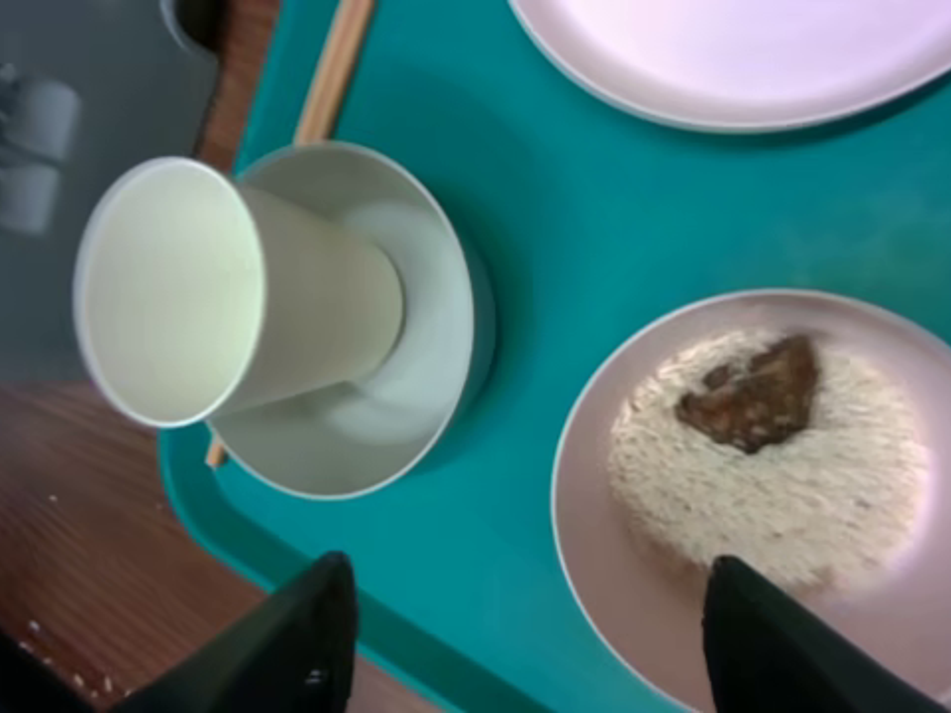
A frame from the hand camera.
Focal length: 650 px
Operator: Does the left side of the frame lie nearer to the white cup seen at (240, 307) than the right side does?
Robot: yes
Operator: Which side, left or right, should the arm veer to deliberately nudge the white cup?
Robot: left
